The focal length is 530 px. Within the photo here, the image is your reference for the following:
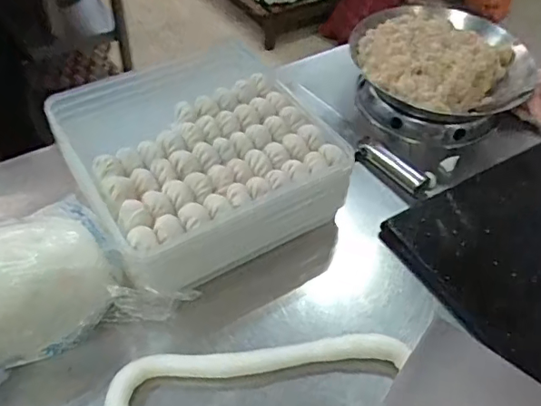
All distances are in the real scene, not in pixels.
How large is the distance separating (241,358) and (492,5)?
2451 mm

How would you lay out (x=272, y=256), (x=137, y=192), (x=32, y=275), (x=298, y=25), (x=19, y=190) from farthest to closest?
(x=298, y=25), (x=19, y=190), (x=272, y=256), (x=137, y=192), (x=32, y=275)

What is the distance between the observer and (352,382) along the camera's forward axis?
1.891 ft

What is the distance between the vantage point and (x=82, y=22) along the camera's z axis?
1.825m

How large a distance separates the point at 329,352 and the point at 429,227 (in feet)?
0.754

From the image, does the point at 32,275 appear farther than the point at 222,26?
No

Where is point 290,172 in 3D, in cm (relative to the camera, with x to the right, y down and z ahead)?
(2.3, -3.6, 62.7)

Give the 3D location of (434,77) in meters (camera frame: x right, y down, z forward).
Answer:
(0.257, -0.197, 0.825)

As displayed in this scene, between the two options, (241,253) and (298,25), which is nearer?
(241,253)

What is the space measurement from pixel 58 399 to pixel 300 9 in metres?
1.941

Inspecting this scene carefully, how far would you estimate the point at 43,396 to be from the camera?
0.574 m

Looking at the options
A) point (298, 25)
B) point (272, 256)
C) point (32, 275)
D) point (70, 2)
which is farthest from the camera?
point (298, 25)

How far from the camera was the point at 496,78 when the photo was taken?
85.6 cm

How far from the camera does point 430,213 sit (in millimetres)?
721

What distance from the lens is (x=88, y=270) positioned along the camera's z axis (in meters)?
0.546

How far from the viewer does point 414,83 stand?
31.51 inches

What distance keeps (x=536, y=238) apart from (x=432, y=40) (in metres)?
0.353

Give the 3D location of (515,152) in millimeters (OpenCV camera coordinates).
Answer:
(382, -79, 822)

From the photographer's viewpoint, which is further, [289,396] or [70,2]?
[70,2]

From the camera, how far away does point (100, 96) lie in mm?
716

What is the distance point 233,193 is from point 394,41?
43.7cm

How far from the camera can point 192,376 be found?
56.1 centimetres

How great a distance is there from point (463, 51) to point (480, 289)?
413 mm
